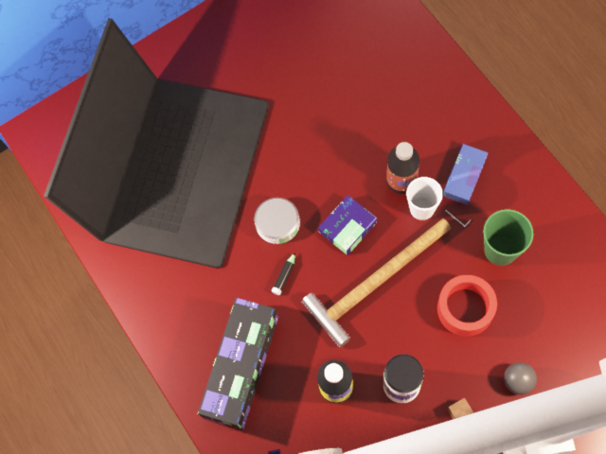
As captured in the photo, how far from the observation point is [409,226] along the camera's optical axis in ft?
5.855

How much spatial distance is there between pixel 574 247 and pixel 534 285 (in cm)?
10.7

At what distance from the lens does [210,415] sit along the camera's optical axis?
162.2cm

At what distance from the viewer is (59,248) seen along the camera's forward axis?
9.257 ft

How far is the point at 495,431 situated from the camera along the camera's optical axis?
119.8cm

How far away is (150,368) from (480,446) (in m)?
0.730

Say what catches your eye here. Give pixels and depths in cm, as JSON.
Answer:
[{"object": "box", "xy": [465, 174], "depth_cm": 178.3}]

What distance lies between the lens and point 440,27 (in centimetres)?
192.1

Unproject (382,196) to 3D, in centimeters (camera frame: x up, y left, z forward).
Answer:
(5.9, -15.3, 180.8)

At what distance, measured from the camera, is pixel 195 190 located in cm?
182.5

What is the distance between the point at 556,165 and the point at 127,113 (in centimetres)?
83.6

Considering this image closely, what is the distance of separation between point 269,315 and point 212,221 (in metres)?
0.240

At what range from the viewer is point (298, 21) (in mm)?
1948

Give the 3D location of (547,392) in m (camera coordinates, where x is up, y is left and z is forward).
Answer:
(-0.211, -0.312, 1.195)

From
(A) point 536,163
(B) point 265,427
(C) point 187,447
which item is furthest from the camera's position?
(C) point 187,447

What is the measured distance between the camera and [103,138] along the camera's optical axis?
1.749 metres

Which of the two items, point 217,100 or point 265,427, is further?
point 217,100

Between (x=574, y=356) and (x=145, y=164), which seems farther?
(x=145, y=164)
